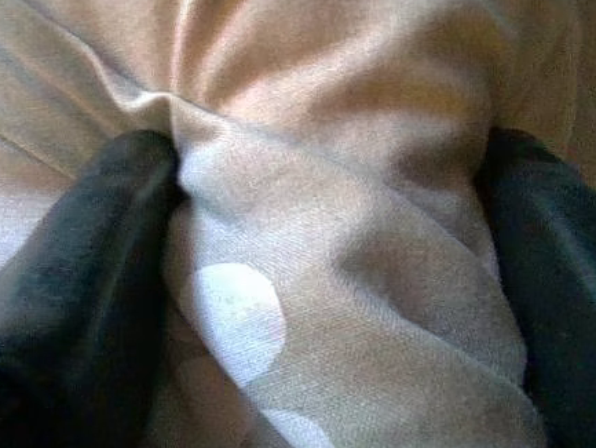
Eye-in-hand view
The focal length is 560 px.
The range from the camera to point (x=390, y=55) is 7.1 centimeters.
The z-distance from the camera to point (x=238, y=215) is 7.5 centimeters.
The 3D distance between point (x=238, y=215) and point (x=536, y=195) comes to 4.0 centimeters.
